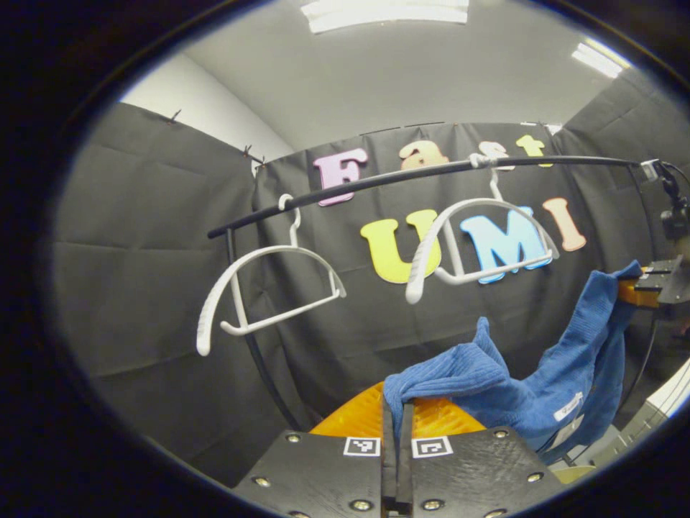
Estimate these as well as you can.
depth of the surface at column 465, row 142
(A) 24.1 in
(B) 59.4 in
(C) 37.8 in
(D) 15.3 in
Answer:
C
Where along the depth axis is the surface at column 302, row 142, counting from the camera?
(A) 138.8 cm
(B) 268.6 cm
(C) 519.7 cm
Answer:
B
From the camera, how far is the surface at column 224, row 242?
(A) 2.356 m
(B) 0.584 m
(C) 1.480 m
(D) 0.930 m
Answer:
D
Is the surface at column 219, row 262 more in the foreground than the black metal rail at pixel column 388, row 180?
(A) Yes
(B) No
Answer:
B
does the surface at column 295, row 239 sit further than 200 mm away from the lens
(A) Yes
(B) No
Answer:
A
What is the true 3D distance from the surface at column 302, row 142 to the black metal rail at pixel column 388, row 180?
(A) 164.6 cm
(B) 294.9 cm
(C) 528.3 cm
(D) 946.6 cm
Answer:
B
